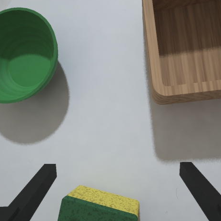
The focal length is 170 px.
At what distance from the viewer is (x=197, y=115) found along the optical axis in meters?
0.170

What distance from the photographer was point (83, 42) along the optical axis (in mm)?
205

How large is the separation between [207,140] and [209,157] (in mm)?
15

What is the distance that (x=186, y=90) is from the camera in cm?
13.1

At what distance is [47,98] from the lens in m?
0.206

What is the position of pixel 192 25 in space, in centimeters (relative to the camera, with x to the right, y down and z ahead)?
(8.6, -9.0, 17.9)

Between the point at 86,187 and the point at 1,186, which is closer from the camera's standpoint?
the point at 86,187

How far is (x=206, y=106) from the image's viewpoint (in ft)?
0.556

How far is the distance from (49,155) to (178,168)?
0.453 ft

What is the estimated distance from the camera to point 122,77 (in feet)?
0.626

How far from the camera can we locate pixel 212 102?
0.553ft

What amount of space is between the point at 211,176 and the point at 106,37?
18.2 centimetres

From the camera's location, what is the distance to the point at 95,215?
14.2cm

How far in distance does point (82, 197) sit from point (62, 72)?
0.136m

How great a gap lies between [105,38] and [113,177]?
154 mm

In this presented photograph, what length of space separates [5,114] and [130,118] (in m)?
0.150

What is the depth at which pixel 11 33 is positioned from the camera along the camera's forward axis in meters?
0.209

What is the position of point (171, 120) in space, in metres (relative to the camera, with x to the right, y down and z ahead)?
(0.062, 0.010, 0.175)

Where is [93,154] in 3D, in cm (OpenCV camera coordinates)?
(-1.8, 4.7, 18.7)
